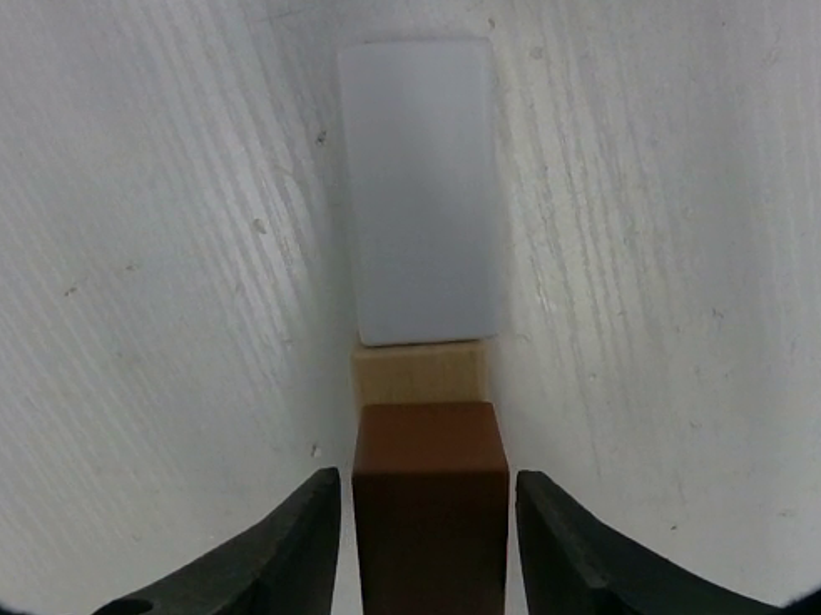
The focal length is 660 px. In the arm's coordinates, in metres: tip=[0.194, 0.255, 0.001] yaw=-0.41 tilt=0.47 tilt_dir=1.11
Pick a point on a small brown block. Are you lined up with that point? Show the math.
Small brown block: at (430, 462)
Going straight down, the gripper lands at: (435, 467)
Offset right in the image ≈ -0.001 m
Offset up in the image ≈ 0.013 m
Image right, in the arm's axes = (cos(yaw), sin(yaw)) = (cos(-0.41), sin(-0.41)) = (0.917, -0.399)
Image up, in the arm's axes = (-sin(yaw), cos(yaw)) = (0.399, 0.917)
Move = offset right · image right + offset up · image up = -0.001 · (0.917, -0.399) + 0.013 · (0.399, 0.917) = (0.004, 0.012) m
Goal = tip + move = (0.194, 0.255) + (0.004, 0.012) = (0.198, 0.267) m
Length of the move = √(0.004² + 0.012²) = 0.013 m
Lined up (within 0.02 m)? 0.013 < 0.02, so yes
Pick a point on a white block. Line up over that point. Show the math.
White block: at (418, 109)
Going straight down, the gripper lands at: (435, 467)
Offset right in the image ≈ -0.002 m
Offset up in the image ≈ 0.074 m
Image right, in the arm's axes = (cos(yaw), sin(yaw)) = (cos(-0.41), sin(-0.41)) = (0.917, -0.399)
Image up, in the arm's axes = (-sin(yaw), cos(yaw)) = (0.399, 0.917)
Move = offset right · image right + offset up · image up = -0.002 · (0.917, -0.399) + 0.074 · (0.399, 0.917) = (0.028, 0.069) m
Goal = tip + move = (0.194, 0.255) + (0.028, 0.069) = (0.222, 0.324) m
Length of the move = √(0.028² + 0.069²) = 0.074 m
Lined up before the move (within 0.02 m)? 0.074 ≥ 0.02, so no
